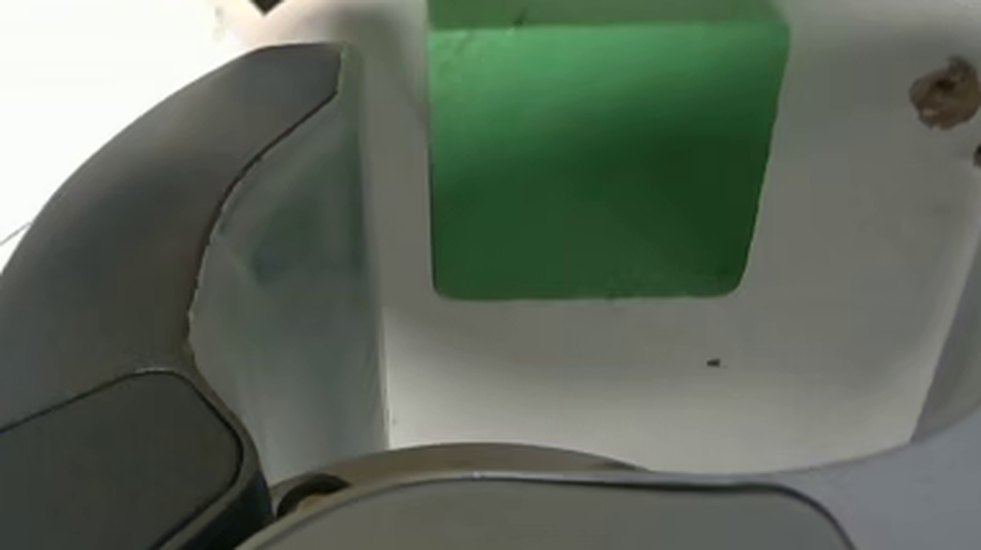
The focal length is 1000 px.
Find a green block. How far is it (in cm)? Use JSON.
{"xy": [605, 39], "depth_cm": 10.6}
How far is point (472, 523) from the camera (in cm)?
5.9
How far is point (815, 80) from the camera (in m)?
0.156
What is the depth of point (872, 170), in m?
0.164
